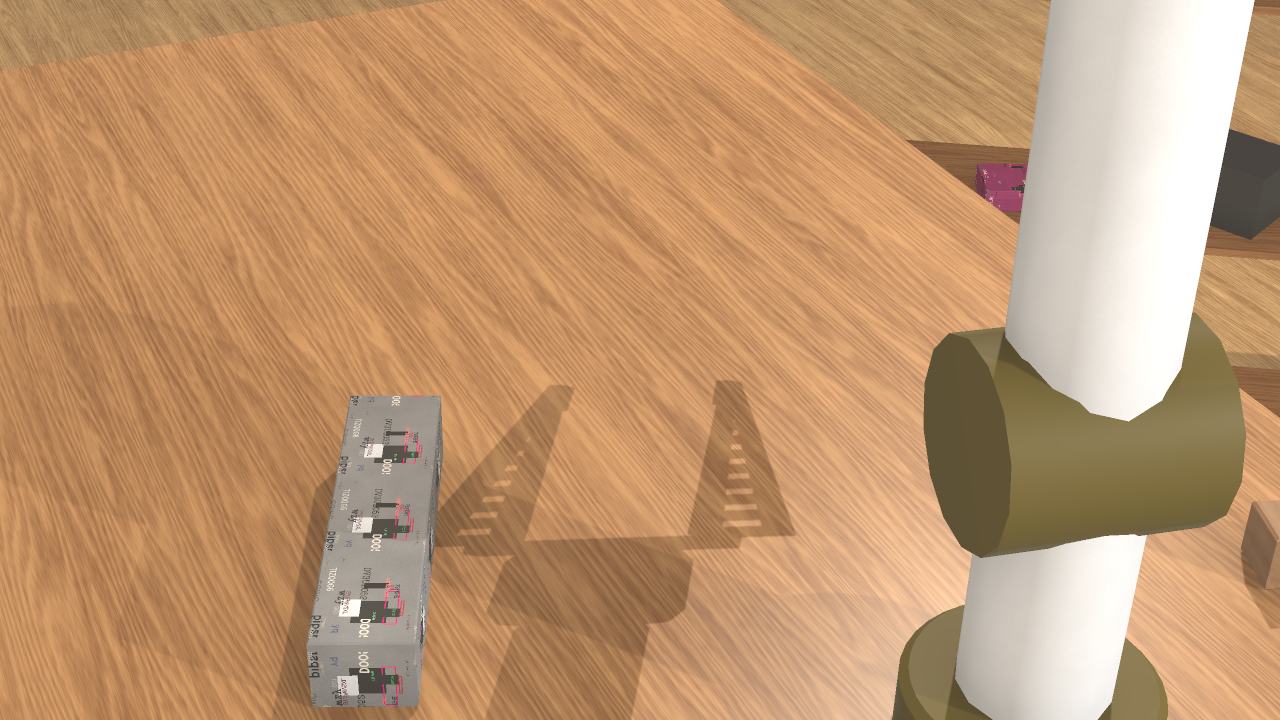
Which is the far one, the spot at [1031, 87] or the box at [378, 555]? The spot at [1031, 87].
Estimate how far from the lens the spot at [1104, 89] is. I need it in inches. 24.4 inches.
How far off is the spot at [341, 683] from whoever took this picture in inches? 31.9 inches.
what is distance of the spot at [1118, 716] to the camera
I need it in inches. 30.5 inches.
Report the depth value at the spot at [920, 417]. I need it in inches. 40.1 inches.
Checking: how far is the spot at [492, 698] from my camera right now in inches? 32.5 inches.
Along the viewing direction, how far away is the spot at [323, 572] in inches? 33.0 inches.
